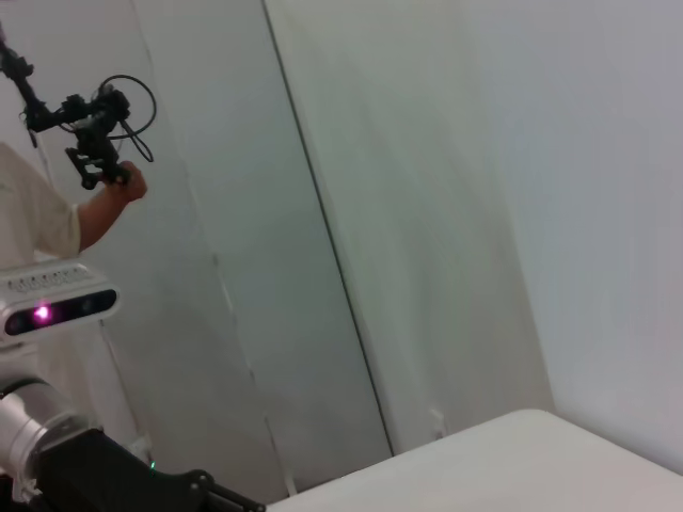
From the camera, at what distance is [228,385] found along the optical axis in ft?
5.89

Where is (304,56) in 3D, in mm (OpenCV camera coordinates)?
(-97, -444, 1428)

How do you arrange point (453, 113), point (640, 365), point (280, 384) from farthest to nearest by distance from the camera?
point (280, 384) > point (453, 113) > point (640, 365)

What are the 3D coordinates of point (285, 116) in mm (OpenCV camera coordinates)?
(-154, -343, 1573)

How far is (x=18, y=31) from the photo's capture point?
1515 millimetres

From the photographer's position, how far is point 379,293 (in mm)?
1474

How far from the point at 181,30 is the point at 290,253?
58.9cm

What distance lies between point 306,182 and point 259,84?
25.9cm

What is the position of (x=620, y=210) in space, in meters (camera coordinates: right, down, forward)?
(0.241, -0.042, 0.579)

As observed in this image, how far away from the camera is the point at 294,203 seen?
5.345 ft

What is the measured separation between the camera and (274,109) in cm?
156.7

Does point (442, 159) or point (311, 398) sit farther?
point (311, 398)

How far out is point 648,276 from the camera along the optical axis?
57.3cm

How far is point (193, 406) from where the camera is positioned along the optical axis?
1.82m

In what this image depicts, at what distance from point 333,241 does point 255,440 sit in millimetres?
627

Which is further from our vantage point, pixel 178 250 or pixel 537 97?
pixel 178 250

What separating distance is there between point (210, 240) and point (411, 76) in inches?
31.49

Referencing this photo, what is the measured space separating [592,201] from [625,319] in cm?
11.8

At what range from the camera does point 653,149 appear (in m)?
0.52

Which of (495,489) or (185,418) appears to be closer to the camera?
(495,489)

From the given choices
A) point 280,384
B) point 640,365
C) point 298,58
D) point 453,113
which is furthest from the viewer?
point 280,384

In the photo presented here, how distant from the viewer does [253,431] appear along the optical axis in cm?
183.8

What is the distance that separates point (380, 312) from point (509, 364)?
0.52 metres
